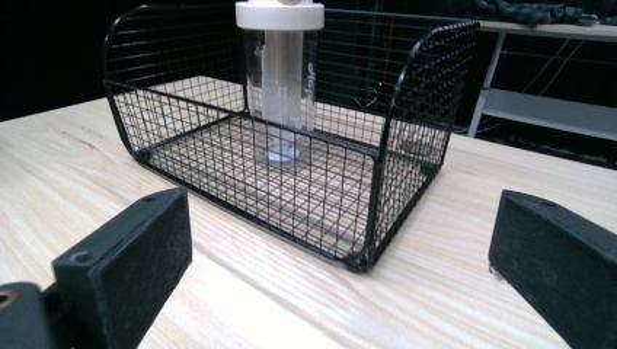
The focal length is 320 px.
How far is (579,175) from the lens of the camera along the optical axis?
0.380 meters

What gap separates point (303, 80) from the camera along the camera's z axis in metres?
0.316

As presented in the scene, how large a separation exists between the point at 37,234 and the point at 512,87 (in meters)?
2.058

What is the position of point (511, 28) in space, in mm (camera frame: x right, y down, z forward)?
(793, -570, 1224)

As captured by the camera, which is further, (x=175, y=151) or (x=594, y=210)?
(x=175, y=151)

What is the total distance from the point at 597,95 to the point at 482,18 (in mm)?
777

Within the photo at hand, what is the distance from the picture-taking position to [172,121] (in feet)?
1.628

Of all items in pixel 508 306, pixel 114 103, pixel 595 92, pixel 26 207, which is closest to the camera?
pixel 508 306

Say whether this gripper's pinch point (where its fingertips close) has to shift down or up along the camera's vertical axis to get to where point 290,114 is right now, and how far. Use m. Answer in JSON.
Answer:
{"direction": "up", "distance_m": 0.069}

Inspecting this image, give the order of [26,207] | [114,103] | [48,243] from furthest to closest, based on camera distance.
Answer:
[114,103] → [26,207] → [48,243]

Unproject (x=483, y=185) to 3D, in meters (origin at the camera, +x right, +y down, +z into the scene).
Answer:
(0.197, 0.012, 0.353)

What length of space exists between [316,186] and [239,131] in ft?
0.606

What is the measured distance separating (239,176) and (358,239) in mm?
162

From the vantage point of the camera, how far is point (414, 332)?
7.92 inches

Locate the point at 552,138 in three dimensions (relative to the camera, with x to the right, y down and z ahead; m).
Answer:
(1.449, -0.211, 1.863)

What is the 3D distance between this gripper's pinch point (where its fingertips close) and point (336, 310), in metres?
0.133

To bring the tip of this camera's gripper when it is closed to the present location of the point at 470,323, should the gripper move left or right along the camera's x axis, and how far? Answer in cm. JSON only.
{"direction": "right", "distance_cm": 9.9}

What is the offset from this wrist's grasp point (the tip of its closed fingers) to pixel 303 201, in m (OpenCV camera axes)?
(-0.013, 0.020, 0.202)

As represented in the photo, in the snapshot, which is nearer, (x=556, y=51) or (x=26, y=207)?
(x=26, y=207)

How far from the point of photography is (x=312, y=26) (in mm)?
290

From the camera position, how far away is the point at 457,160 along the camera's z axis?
1.322 feet

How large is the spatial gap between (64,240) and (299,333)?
0.709 feet

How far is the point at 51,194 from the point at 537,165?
0.560 meters

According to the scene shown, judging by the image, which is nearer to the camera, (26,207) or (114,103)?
(26,207)

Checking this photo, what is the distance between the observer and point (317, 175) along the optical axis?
0.361 meters

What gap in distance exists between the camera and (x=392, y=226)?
0.274 m

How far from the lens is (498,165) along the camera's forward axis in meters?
0.396
